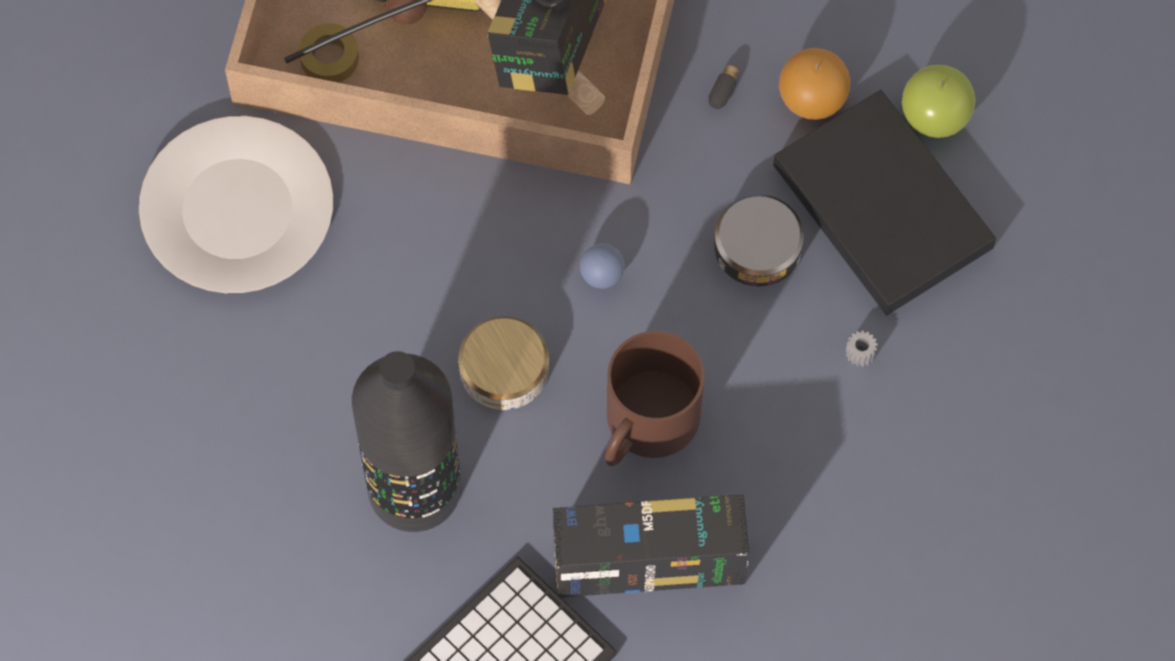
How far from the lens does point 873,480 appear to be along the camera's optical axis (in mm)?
3114

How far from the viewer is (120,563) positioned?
308.2 centimetres

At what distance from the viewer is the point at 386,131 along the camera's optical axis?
3240 millimetres

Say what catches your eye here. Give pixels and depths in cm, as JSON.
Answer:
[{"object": "can", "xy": [758, 240], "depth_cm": 316.7}]

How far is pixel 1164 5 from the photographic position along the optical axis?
330.1 centimetres

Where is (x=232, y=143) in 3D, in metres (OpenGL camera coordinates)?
(-0.346, 0.182, -3.232)

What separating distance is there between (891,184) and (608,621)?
51.2 cm

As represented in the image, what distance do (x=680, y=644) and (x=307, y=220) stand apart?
55.2cm

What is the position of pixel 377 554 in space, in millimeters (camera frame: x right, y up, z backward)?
(-195, -208, -3086)

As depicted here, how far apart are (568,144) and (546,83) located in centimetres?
6.8

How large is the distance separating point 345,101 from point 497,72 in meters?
0.155

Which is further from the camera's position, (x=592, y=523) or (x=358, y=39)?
(x=358, y=39)

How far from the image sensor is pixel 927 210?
3.187 metres

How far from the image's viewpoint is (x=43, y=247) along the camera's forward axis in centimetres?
320.1

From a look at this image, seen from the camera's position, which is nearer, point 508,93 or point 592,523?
point 592,523

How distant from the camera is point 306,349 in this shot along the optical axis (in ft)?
10.375

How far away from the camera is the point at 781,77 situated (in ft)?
10.575
